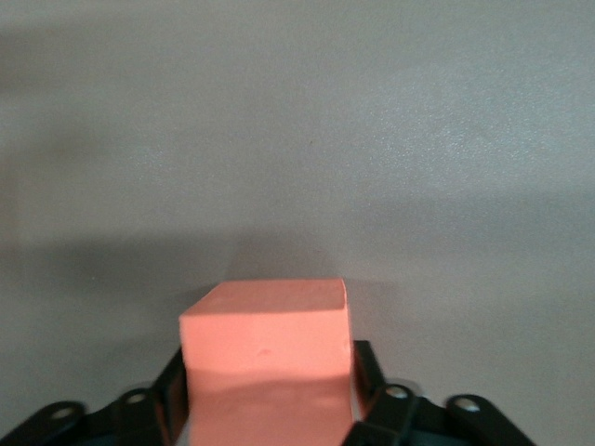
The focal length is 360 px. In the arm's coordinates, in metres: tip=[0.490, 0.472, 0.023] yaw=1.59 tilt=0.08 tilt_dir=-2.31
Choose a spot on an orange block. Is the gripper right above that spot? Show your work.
Orange block: pixel (265, 335)
Spot straight below the gripper: (276, 355)
Error right in the image ~ 0.001 m
Error up in the image ~ 0.024 m
Image right, in the arm's axes = (cos(yaw), sin(yaw)) = (cos(1.59), sin(1.59)) = (-0.019, 1.000)
Image up, in the arm's axes = (-sin(yaw), cos(yaw)) = (-1.000, -0.019)
Move = error right * image right + error up * image up = 0.001 * (-0.019, 1.000) + 0.024 * (-1.000, -0.019) = (-0.024, 0.001) m
Target = tip + move = (0.490, 0.472) + (-0.024, 0.001) = (0.466, 0.473) m
Length of the move = sqrt((-0.024)**2 + 0.001**2) = 0.024 m
Lined up (within 0.02 m)? 0.024 >= 0.02, so no
